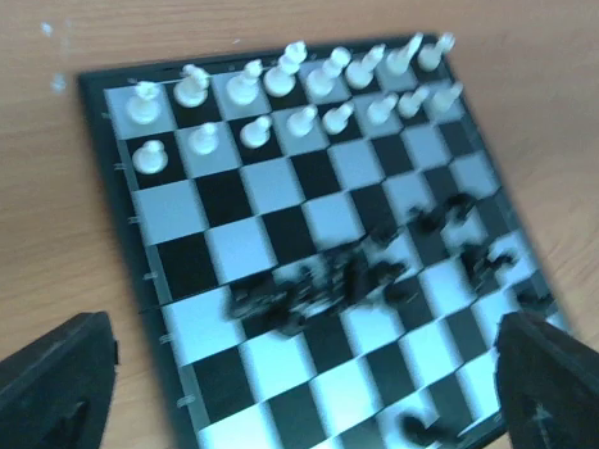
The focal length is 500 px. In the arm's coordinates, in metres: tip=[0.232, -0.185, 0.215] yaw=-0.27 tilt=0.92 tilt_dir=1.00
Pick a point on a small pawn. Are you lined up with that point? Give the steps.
Small pawn: pixel (257, 131)
Where the gripper would land, going straight down: (174, 371)
Gap right in the picture ≈ 0.034 m
Gap up in the picture ≈ 0.137 m
Picture right, in the arm's axes = (cos(yaw), sin(yaw)) = (cos(-0.27), sin(-0.27)) = (0.964, -0.267)
Picture up, in the arm's axes = (-sin(yaw), cos(yaw)) = (0.267, 0.964)
Move = gap right × picture right + gap up × picture up = 0.034 × (0.964, -0.267) + 0.137 × (0.267, 0.964) = (0.069, 0.123) m
Target = tip + move = (0.232, -0.185) + (0.069, 0.123) = (0.301, -0.062) m
Length of the move = √(0.069² + 0.123²) = 0.141 m
Lined up (within 0.02 m)? 0.141 ≥ 0.02, so no
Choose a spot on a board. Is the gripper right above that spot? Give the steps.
Board: pixel (231, 218)
Where the gripper would land, going straight down: (174, 371)
Gap right in the picture ≈ 0.023 m
Gap up in the picture ≈ 0.083 m
Picture right, in the arm's axes = (cos(yaw), sin(yaw)) = (cos(-0.27), sin(-0.27)) = (0.964, -0.267)
Picture up, in the arm's axes = (-sin(yaw), cos(yaw)) = (0.267, 0.964)
Move = gap right × picture right + gap up × picture up = 0.023 × (0.964, -0.267) + 0.083 × (0.267, 0.964) = (0.044, 0.074) m
Target = tip + move = (0.232, -0.185) + (0.044, 0.074) = (0.276, -0.111) m
Length of the move = √(0.044² + 0.074²) = 0.086 m
Lined up (within 0.02 m)? 0.086 ≥ 0.02, so no
